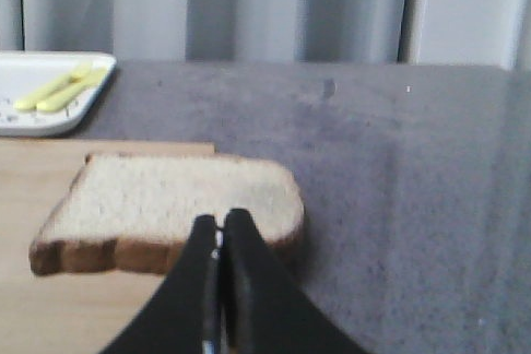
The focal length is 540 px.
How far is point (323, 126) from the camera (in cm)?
51.4
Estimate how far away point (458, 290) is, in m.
0.284
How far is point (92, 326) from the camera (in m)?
0.235
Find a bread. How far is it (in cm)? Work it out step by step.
Location: (127, 213)
Opposite edges: (50, 214), (302, 212)
Apparent size = √((302 − 50)² + (214 − 212)²) = 252 px
True size ≈ 13.6 cm
Distance from the camera = focal length × true size ÷ apparent size = 540 × 13.6 ÷ 252 = 29.1 cm
